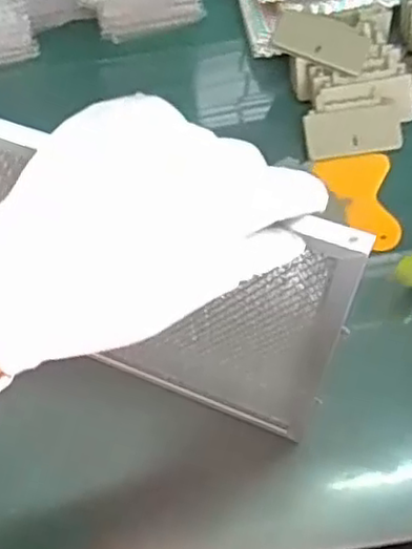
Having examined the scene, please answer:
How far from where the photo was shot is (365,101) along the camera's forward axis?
0.650 m

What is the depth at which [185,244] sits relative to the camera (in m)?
0.291

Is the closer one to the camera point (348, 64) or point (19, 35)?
point (348, 64)

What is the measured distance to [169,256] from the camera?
0.292m

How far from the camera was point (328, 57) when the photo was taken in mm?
650

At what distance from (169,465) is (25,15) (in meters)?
0.466

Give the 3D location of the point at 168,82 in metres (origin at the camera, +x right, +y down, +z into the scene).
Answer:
(-0.042, -0.211, 0.798)

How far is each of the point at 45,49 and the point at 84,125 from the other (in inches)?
19.26

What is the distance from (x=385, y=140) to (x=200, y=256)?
40.7 centimetres

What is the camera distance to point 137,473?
0.545 m

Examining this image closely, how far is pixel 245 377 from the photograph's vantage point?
478mm

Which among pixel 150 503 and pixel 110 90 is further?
pixel 110 90

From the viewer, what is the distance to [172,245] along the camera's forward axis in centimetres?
29.1

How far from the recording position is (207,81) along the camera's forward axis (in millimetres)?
1091

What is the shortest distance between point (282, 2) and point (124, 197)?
461mm

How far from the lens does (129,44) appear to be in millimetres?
742

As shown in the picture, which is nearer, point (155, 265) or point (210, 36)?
point (155, 265)

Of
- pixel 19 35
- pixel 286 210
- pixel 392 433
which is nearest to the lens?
pixel 286 210

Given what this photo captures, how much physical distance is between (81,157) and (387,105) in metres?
0.426

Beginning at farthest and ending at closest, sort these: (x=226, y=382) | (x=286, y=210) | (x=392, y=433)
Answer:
(x=392, y=433) → (x=226, y=382) → (x=286, y=210)

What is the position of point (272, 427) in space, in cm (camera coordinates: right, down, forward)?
(5.0, 11.7, 52.1)

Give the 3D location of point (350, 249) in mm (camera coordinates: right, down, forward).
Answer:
(58, -10, 285)

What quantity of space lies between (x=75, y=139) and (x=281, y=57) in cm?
47.2
